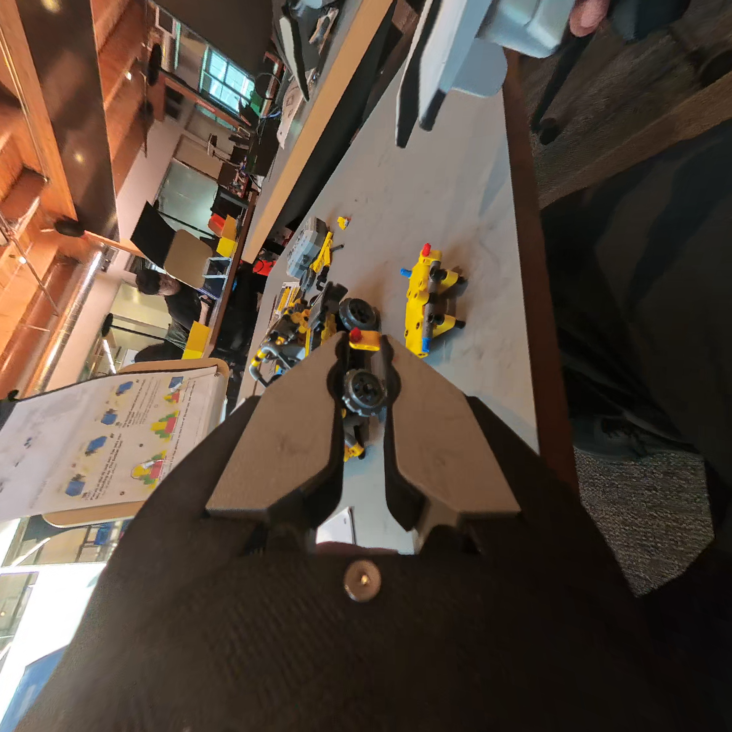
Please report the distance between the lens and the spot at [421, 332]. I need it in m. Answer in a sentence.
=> The estimated depth of the spot at [421, 332] from the camera is 0.201 m.
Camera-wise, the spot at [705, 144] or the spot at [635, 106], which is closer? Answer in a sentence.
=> Of the two, the spot at [705, 144] and the spot at [635, 106], the one nearest the camera is the spot at [705, 144].
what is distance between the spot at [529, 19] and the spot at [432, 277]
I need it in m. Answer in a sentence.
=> The distance separating the spot at [529, 19] and the spot at [432, 277] is roughly 0.120 m.
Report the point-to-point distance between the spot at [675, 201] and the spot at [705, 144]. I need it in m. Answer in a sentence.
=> A straight line from the spot at [675, 201] to the spot at [705, 144] would be 0.036 m long.
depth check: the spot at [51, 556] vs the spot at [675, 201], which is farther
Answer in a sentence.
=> Looking at the spot at [51, 556] and the spot at [675, 201], the one further back is the spot at [51, 556].
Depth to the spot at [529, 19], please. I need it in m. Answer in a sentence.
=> Seen from the camera, the spot at [529, 19] lies at a depth of 0.138 m.
